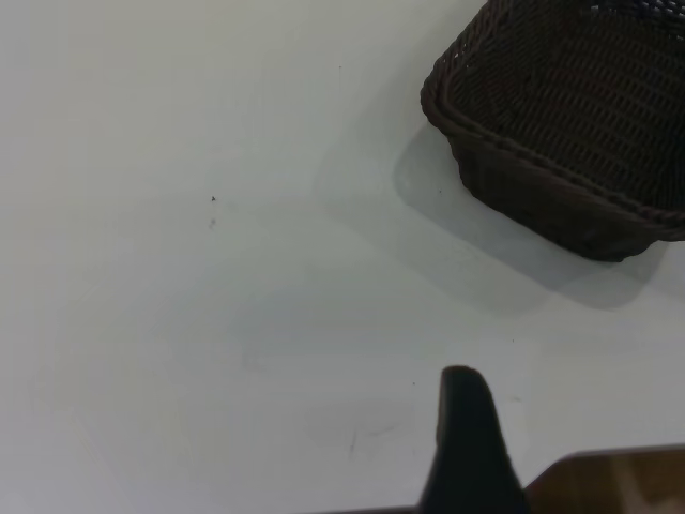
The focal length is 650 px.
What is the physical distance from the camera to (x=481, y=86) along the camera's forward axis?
45.6cm

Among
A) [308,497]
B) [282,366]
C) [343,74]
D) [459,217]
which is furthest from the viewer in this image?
[343,74]

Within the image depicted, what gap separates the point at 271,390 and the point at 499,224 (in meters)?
0.21

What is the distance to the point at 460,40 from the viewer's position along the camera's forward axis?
434mm

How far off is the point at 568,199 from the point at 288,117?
0.808 feet

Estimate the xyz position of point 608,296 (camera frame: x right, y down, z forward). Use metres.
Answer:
(0.182, 0.022, 0.465)

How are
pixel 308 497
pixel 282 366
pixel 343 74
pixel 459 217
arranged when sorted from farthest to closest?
pixel 343 74, pixel 459 217, pixel 282 366, pixel 308 497

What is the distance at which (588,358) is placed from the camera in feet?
1.45

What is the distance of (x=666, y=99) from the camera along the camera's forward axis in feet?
1.71

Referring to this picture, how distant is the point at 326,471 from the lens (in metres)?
0.41

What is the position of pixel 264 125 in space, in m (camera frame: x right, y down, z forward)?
(-0.069, -0.113, 0.532)

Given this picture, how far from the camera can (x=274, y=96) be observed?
0.55 metres

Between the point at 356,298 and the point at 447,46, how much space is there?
25.4cm

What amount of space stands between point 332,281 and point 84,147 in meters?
0.23

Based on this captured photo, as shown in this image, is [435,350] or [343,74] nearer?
[435,350]

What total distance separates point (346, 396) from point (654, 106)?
1.086ft

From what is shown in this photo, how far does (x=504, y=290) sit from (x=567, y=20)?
0.23 meters

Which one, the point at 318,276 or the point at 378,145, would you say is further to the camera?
the point at 378,145

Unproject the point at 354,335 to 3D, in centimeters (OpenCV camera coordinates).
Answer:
(0.3, 4.9, 44.9)

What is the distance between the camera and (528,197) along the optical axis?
43.5 cm

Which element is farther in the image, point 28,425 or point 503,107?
point 503,107

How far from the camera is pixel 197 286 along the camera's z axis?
466mm

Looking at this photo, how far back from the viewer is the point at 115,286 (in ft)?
1.53
